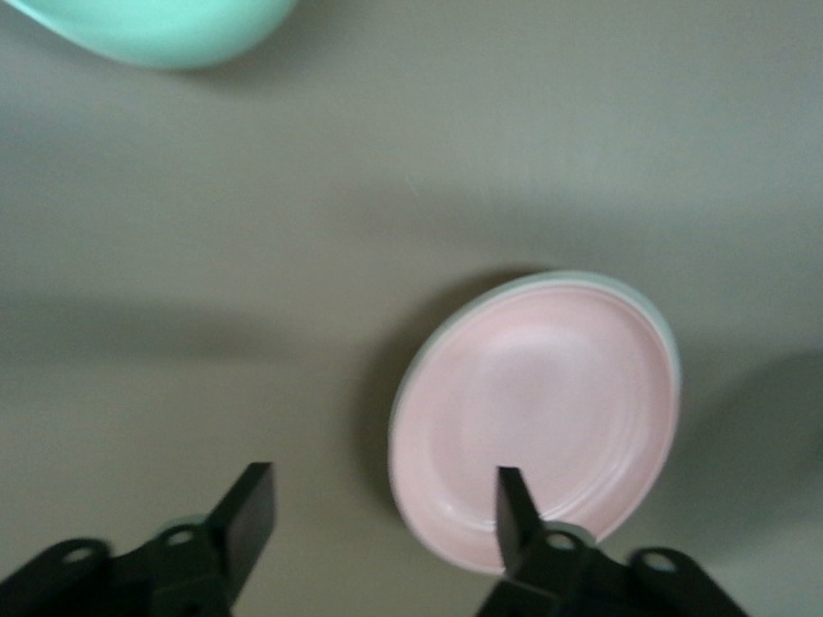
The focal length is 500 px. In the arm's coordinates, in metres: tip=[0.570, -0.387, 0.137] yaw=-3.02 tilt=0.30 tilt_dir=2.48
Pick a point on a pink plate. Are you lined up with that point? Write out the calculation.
Pink plate: at (540, 411)
Spot straight below the gripper: (346, 351)
Gap right in the image: about 0.118 m
Gap up in the image: about -0.047 m
Image right, in the arm's axes = (cos(yaw), sin(yaw)) = (cos(-3.02), sin(-3.02)) = (-0.993, -0.121)
Image up, in the arm's axes = (-sin(yaw), cos(yaw)) = (0.121, -0.993)
Move = gap right * image right + gap up * image up = 0.118 * (-0.993, -0.121) + (-0.047) * (0.121, -0.993) = (-0.123, 0.032) m
Goal = tip + move = (0.570, -0.387) + (-0.123, 0.032) = (0.447, -0.355) m
Length of the move = sqrt((-0.123)^2 + 0.032^2) = 0.127 m
Lined up (within 0.02 m)? 0.127 >= 0.02, so no
